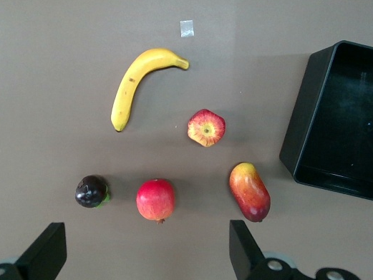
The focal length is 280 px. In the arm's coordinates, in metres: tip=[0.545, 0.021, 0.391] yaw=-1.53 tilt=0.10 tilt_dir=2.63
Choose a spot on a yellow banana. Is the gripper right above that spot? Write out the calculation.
Yellow banana: at (135, 82)
Where the gripper would land: (172, 119)
Offset right in the image: about -0.064 m
Offset up in the image: about 0.077 m
Image right, in the arm's axes = (cos(yaw), sin(yaw)) = (cos(-1.53), sin(-1.53)) = (0.041, -0.999)
Image up, in the arm's axes = (-sin(yaw), cos(yaw)) = (0.999, 0.041)
Move = offset right * image right + offset up * image up = -0.064 * (0.041, -0.999) + 0.077 * (0.999, 0.041) = (0.074, 0.067) m
Goal = tip + move = (0.545, 0.021) + (0.074, 0.067) = (0.619, 0.088) m
Length of the move = sqrt(0.074^2 + 0.067^2) = 0.100 m
Lined up (within 0.02 m)? 0.100 >= 0.02, so no
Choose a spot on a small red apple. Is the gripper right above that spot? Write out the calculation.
Small red apple: at (207, 128)
Where the gripper would land: (172, 119)
Offset right in the image: about 0.065 m
Offset up in the image: about -0.005 m
Image right, in the arm's axes = (cos(yaw), sin(yaw)) = (cos(-1.53), sin(-1.53)) = (0.041, -0.999)
Image up, in the arm's axes = (-sin(yaw), cos(yaw)) = (0.999, 0.041)
Move = offset right * image right + offset up * image up = 0.065 * (0.041, -0.999) + (-0.005) * (0.999, 0.041) = (-0.002, -0.065) m
Goal = tip + move = (0.545, 0.021) + (-0.002, -0.065) = (0.543, -0.044) m
Length of the move = sqrt((-0.002)^2 + (-0.065)^2) = 0.065 m
Lined up (within 0.02 m)? 0.065 >= 0.02, so no
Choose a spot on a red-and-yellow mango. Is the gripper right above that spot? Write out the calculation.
Red-and-yellow mango: at (250, 192)
Where the gripper would land: (172, 119)
Offset right in the image: about 0.148 m
Offset up in the image: about -0.134 m
Image right, in the arm's axes = (cos(yaw), sin(yaw)) = (cos(-1.53), sin(-1.53)) = (0.041, -0.999)
Image up, in the arm's axes = (-sin(yaw), cos(yaw)) = (0.999, 0.041)
Move = offset right * image right + offset up * image up = 0.148 * (0.041, -0.999) + (-0.134) * (0.999, 0.041) = (-0.128, -0.153) m
Goal = tip + move = (0.545, 0.021) + (-0.128, -0.153) = (0.417, -0.132) m
Length of the move = sqrt((-0.128)^2 + (-0.153)^2) = 0.199 m
Lined up (within 0.02 m)? 0.199 >= 0.02, so no
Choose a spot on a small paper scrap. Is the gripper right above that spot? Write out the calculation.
Small paper scrap: at (186, 28)
Where the gripper would land: (172, 119)
Offset right in the image: about 0.031 m
Offset up in the image: about 0.176 m
Image right, in the arm's axes = (cos(yaw), sin(yaw)) = (cos(-1.53), sin(-1.53)) = (0.041, -0.999)
Image up, in the arm's axes = (-sin(yaw), cos(yaw)) = (0.999, 0.041)
Move = offset right * image right + offset up * image up = 0.031 * (0.041, -0.999) + 0.176 * (0.999, 0.041) = (0.177, -0.024) m
Goal = tip + move = (0.545, 0.021) + (0.177, -0.024) = (0.722, -0.003) m
Length of the move = sqrt(0.177^2 + (-0.024)^2) = 0.179 m
Lined up (within 0.02 m)? 0.179 >= 0.02, so no
